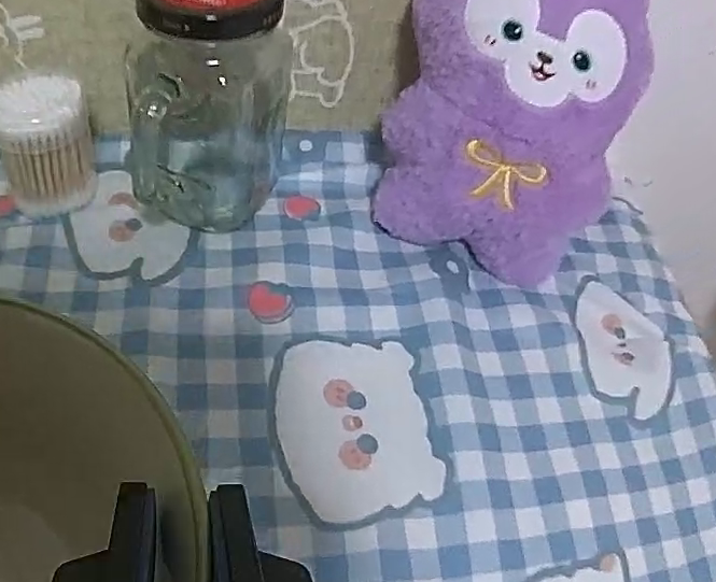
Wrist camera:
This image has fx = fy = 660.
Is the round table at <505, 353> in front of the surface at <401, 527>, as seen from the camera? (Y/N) N
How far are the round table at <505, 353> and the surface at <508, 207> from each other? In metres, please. 0.08 metres
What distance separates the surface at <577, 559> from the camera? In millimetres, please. 290 millimetres
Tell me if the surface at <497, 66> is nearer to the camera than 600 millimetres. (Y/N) Y
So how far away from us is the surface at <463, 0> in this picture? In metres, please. 0.33 metres
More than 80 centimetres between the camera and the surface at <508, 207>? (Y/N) N
